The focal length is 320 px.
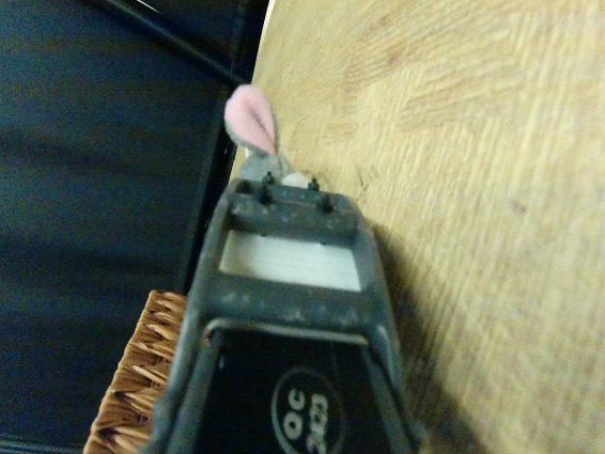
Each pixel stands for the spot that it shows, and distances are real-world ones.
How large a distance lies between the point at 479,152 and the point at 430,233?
0.81 inches

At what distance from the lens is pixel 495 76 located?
6.9cm

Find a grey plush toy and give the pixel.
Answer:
(260, 138)

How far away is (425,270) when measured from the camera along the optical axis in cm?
7.7

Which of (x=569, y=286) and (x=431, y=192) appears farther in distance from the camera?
(x=431, y=192)

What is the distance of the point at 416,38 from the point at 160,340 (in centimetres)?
23.8

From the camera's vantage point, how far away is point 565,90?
55 mm

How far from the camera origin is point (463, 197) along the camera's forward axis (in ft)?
0.23

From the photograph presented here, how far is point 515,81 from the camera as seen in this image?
0.07 m

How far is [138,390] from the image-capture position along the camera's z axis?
0.590ft

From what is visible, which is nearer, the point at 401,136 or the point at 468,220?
the point at 468,220

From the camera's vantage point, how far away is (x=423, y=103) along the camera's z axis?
0.09 m

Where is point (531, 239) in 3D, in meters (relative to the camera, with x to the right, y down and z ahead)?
(0.039, 0.002, 0.057)

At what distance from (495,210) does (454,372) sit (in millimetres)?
32

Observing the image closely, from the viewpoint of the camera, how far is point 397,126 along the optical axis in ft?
0.33

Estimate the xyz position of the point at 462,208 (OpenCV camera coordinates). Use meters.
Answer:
(0.034, -0.004, 0.071)
